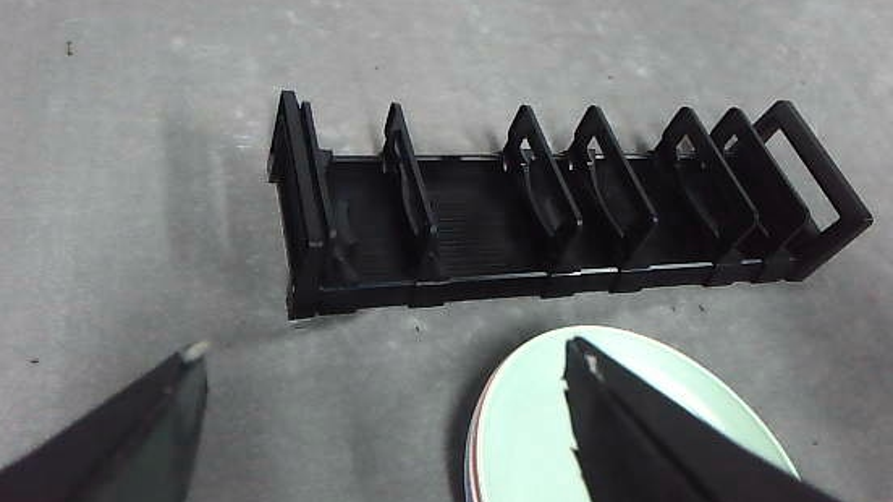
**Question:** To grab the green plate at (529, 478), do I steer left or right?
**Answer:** Right.

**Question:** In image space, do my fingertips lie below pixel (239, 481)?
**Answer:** No.

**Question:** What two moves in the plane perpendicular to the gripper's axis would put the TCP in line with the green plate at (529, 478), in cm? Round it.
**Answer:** 8 centimetres right, then 23 centimetres down.

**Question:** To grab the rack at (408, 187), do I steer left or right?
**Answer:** Right.

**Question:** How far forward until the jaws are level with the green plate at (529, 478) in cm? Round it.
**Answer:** 23 centimetres.

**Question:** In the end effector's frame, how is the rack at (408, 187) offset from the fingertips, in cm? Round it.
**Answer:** 1 centimetre right, then 9 centimetres down, then 32 centimetres forward.

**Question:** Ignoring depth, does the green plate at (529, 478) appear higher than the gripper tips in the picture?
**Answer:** No.

